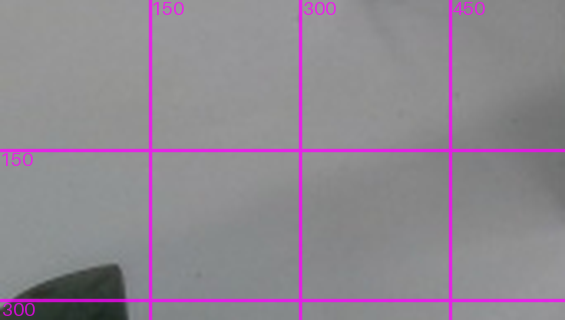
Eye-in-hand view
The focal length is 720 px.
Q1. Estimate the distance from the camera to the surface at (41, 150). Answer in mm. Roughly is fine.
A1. Approx. 221mm.

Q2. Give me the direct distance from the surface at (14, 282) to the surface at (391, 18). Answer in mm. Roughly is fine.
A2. Approx. 164mm.

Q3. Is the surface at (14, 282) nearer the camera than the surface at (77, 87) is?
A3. Yes.

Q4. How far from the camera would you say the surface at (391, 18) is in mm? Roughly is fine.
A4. Approx. 275mm.

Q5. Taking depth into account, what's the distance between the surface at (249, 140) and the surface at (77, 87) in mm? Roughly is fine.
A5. Approx. 63mm.

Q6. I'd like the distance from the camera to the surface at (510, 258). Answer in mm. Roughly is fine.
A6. Approx. 177mm.

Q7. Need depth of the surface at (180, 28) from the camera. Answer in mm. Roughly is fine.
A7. Approx. 273mm.

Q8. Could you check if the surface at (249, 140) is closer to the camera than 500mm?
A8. Yes.

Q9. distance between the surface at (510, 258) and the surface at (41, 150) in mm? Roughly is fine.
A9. Approx. 138mm.

